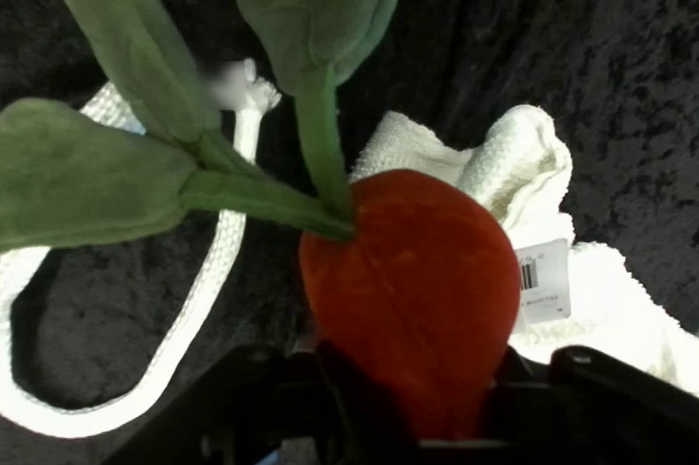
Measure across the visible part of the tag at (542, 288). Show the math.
Physical span ≈ 4.1 cm
Endpoints: (542, 244), (543, 322)
Apparent span = √((543 − 542)² + (322 − 244)²) = 78 px
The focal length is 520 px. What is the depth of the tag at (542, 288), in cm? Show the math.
Depth = focal length × physical span ÷ apparent span = 520 × 4.1 ÷ 78 = 27.3 cm
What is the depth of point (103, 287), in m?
0.258
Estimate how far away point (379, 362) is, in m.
0.115
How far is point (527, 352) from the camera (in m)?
0.268
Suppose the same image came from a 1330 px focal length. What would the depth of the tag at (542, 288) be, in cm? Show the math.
Depth = focal length × physical span ÷ apparent span = 1330 × 4.1 ÷ 78 = 69.9 cm
